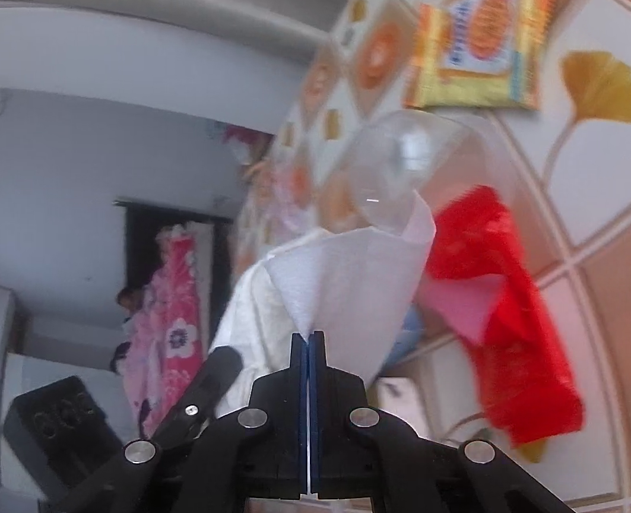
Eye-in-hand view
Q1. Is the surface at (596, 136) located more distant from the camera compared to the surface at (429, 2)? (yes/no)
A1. no

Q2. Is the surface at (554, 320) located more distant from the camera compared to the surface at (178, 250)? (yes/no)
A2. no

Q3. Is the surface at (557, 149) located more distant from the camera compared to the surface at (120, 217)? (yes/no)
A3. no

